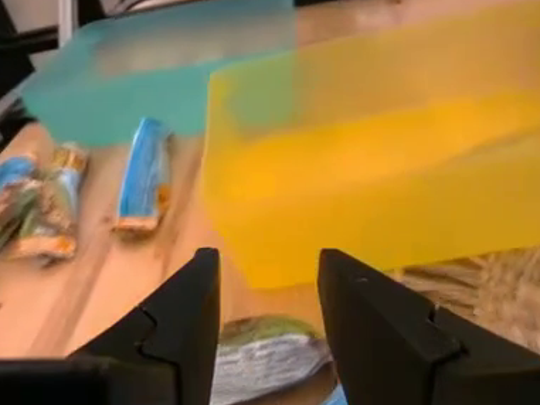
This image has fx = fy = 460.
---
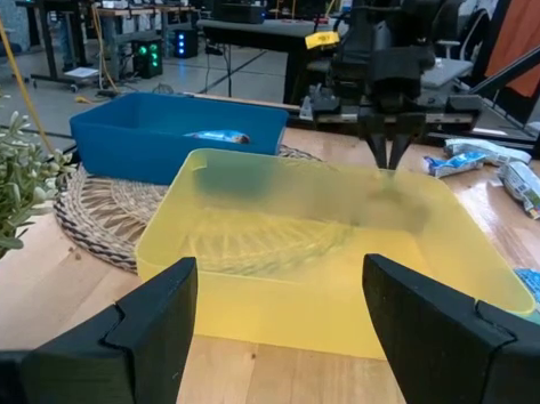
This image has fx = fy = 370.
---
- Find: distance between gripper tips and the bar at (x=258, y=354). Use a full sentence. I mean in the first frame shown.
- From the fingertips, the distance to the bar at (x=258, y=354) comes to 115 mm.
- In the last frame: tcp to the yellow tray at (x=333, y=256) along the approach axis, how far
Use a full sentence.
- Measured along the approach axis, the fingertips are short of the yellow tray at (x=333, y=256) by 231 mm.
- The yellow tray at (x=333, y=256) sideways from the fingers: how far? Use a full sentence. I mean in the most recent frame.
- The off-center distance of the yellow tray at (x=333, y=256) from the gripper centerline is 79 mm right.
